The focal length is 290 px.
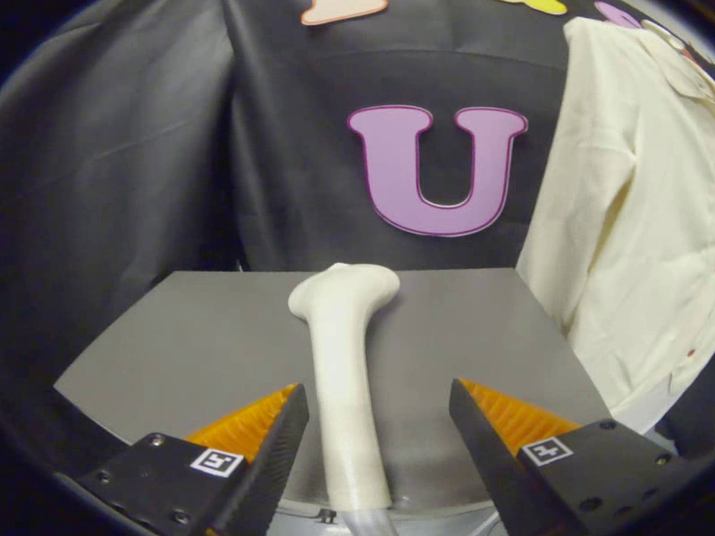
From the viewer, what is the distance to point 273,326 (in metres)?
0.297

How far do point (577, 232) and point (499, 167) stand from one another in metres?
0.327

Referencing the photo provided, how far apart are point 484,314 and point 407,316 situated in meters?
0.081

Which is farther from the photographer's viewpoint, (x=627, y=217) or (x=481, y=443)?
(x=627, y=217)

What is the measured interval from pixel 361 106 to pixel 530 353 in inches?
19.48

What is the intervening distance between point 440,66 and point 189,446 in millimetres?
598

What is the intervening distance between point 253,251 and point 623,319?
609 mm

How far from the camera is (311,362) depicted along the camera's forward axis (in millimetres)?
247

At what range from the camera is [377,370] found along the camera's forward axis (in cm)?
23.0

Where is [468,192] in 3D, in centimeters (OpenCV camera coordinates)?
(20.6, -16.3, 50.4)

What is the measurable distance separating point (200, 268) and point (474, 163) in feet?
1.841

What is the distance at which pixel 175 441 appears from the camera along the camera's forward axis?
0.072 m

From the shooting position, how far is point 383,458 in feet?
0.495

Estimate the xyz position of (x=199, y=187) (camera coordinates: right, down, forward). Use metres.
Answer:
(-0.293, -0.169, 0.466)

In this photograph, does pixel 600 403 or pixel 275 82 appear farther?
pixel 275 82

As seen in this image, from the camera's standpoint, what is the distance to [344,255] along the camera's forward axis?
604 mm

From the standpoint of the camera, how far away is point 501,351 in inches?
9.05

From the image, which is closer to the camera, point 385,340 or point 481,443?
point 481,443

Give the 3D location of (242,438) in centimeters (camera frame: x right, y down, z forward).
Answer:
(-4.7, 7.7, 9.1)

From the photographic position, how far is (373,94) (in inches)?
16.79

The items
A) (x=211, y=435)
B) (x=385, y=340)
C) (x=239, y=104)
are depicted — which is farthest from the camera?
(x=239, y=104)

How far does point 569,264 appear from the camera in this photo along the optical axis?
215 millimetres

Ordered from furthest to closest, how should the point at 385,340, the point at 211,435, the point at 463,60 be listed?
1. the point at 463,60
2. the point at 385,340
3. the point at 211,435
